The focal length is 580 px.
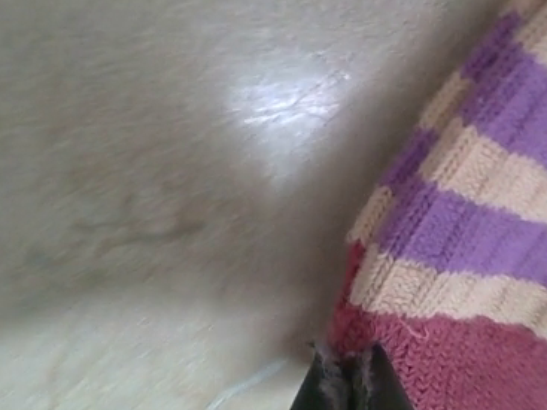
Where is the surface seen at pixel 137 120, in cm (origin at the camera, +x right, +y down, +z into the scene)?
(-1.8, -1.1, 7.8)

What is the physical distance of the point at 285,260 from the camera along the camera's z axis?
10.1 cm

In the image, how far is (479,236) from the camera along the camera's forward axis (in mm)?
88

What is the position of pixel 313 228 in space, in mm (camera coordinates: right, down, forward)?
(7, 4, 99)

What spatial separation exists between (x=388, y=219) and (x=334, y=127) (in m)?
0.02

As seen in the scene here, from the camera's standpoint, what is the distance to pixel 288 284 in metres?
0.10

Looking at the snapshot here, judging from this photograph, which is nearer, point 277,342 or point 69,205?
point 69,205

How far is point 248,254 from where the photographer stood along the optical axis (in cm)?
9.7

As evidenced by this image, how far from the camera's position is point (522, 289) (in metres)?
0.10

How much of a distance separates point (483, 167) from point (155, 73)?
4.8cm

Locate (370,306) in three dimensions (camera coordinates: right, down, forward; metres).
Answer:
(0.014, 0.015, 0.086)

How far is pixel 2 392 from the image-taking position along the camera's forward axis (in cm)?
9.8

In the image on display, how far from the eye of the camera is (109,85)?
7.4cm

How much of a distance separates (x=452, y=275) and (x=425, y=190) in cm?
1.6

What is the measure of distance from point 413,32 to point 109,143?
0.04 metres

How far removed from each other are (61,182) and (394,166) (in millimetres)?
46

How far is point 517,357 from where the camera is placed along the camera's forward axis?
0.349 feet

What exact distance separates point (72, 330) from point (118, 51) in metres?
0.05

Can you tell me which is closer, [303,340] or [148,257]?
[148,257]

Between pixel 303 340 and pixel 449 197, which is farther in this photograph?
pixel 303 340

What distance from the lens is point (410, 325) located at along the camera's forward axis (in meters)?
0.09
